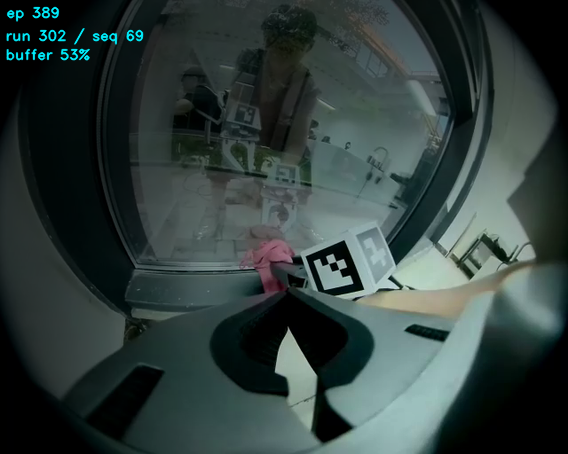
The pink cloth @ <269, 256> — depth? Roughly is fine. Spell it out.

Twenty-five centimetres.

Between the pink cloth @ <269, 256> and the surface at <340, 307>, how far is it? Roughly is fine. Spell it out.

Nineteen centimetres.

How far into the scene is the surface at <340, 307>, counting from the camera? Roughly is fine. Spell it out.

Seven centimetres.

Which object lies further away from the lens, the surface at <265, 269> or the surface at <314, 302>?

The surface at <265, 269>.

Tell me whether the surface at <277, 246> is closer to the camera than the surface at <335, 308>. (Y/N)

N.

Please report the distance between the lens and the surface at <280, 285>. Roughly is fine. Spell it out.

Twenty-five centimetres.

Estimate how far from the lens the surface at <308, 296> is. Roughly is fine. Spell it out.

Nine centimetres.

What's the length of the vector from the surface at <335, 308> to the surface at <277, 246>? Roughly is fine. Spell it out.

Nineteen centimetres.

